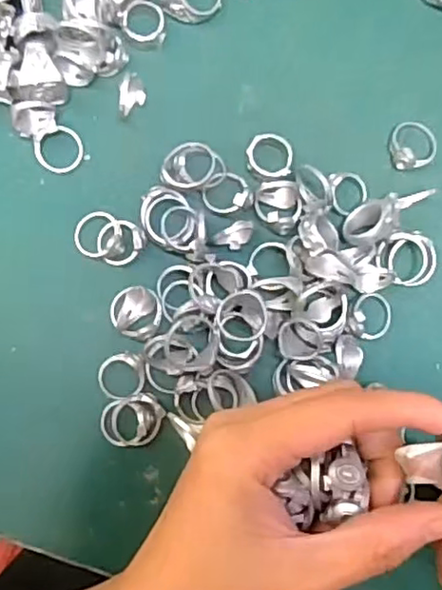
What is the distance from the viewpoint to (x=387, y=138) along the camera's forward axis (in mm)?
314

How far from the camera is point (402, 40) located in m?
0.324

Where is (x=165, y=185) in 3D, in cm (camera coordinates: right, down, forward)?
(-2.5, -5.0, 29.1)

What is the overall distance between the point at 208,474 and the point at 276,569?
0.034 meters

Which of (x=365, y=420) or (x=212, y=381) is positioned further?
(x=212, y=381)

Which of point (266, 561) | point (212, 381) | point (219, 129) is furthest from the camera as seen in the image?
point (219, 129)

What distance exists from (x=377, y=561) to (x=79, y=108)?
0.761 ft

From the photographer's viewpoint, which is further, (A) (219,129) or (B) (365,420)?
(A) (219,129)

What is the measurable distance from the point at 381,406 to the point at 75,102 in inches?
7.96

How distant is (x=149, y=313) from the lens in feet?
0.946

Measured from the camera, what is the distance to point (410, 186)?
314mm

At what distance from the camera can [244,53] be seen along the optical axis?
314 millimetres

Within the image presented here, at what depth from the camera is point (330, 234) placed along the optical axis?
0.981ft

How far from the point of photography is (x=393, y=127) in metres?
0.316

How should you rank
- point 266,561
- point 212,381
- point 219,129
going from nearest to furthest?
point 266,561 < point 212,381 < point 219,129

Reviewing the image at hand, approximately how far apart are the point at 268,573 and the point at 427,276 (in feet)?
0.572

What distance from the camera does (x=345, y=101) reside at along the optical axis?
317 mm

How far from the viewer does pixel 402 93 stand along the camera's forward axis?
320mm

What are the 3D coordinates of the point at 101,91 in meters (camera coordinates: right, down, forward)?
(-0.057, -0.096, 0.303)

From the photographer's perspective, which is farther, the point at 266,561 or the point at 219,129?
the point at 219,129

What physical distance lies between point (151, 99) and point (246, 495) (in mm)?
198

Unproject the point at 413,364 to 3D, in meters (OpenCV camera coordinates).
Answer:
(0.091, 0.034, 0.301)

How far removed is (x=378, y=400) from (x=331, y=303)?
106 millimetres
